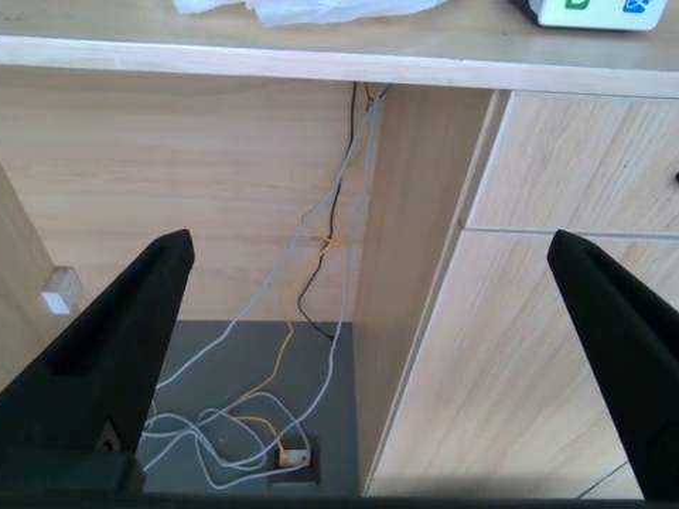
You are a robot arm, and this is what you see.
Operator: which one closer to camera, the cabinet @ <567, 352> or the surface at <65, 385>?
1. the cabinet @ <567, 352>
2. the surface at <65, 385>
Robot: 2. the surface at <65, 385>
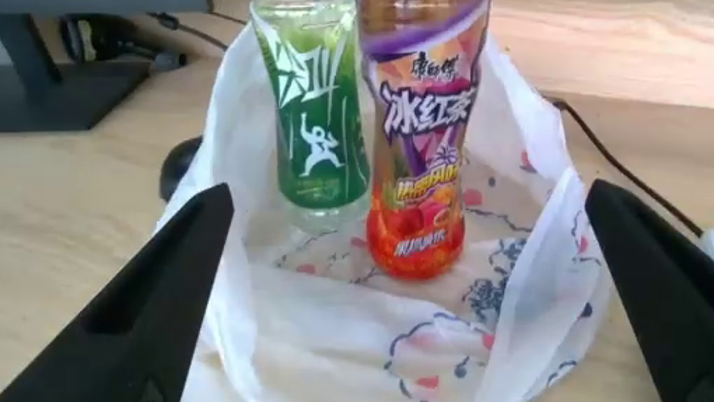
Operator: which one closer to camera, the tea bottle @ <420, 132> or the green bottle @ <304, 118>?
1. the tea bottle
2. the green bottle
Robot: 1. the tea bottle
